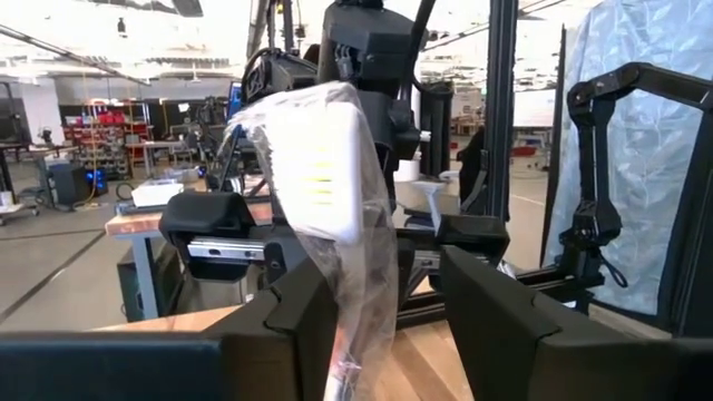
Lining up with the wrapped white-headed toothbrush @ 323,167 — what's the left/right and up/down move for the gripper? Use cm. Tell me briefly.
Adjust 1.7 centimetres left and 3.8 centimetres up.
